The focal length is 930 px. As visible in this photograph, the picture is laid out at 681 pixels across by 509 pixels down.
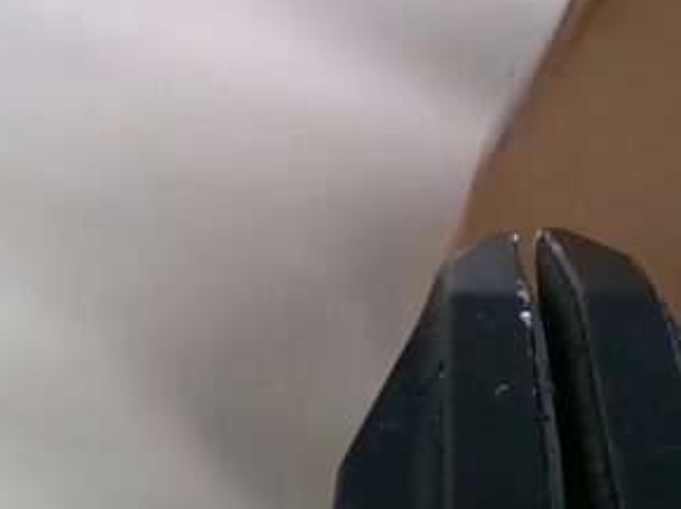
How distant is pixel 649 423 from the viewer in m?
0.06

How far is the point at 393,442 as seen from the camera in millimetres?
67

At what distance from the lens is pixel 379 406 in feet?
0.23

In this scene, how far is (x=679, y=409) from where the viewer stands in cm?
6.2

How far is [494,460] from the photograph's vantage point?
0.06m

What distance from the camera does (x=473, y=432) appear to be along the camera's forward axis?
0.06 m

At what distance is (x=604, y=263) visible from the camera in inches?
3.01

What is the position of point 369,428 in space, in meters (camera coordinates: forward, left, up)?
(0.069, -0.002, -0.013)

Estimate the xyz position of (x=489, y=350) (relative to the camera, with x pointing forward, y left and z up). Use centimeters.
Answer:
(6.8, -1.1, -0.7)

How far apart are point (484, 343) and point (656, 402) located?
0.01 m

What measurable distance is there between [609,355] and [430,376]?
0.01 meters

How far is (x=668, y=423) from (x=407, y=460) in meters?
0.02

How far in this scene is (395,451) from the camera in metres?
0.07
